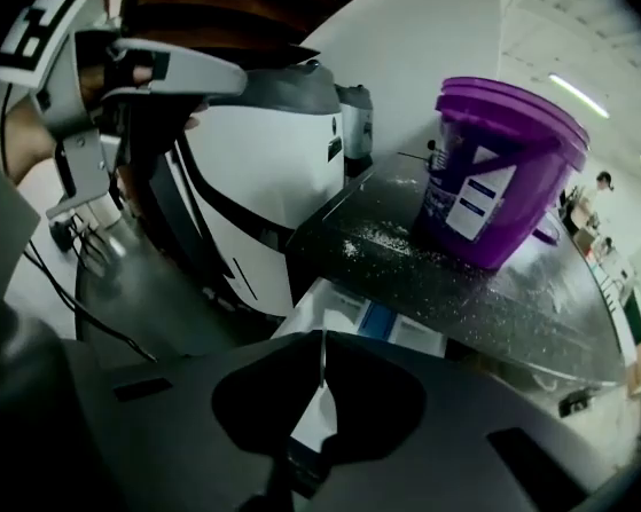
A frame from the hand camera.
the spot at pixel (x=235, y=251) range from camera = 0.49 m
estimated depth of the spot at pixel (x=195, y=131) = 0.27 m
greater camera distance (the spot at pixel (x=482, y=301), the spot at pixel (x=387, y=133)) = The spot at pixel (x=387, y=133)
